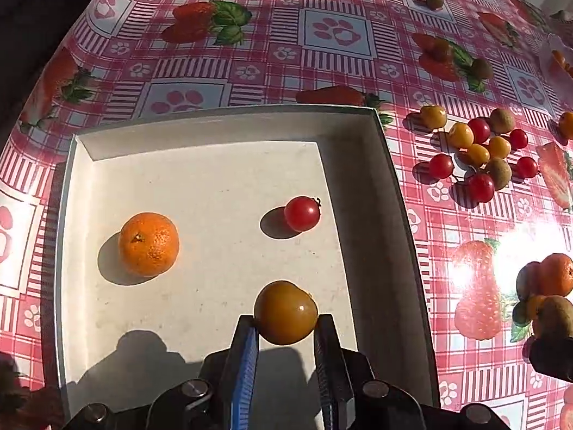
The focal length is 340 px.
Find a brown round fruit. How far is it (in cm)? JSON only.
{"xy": [284, 310], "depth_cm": 11.2}
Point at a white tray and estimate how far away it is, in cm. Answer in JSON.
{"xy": [215, 170], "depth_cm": 22.5}
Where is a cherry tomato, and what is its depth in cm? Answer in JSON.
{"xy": [480, 128], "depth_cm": 24.6}
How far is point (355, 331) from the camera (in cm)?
20.1
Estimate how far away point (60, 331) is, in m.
0.15
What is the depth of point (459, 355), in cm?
20.5
